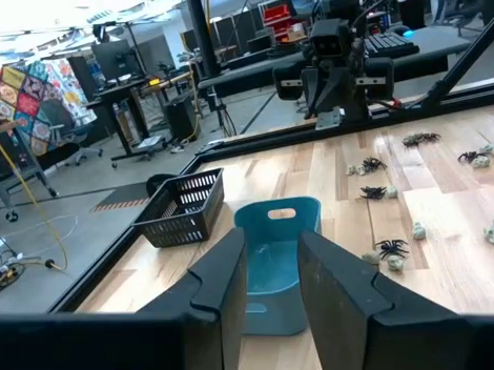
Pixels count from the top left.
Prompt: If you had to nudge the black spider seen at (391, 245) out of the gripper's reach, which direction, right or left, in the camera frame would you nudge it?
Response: right

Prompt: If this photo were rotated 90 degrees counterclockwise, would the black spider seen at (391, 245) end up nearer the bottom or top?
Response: top

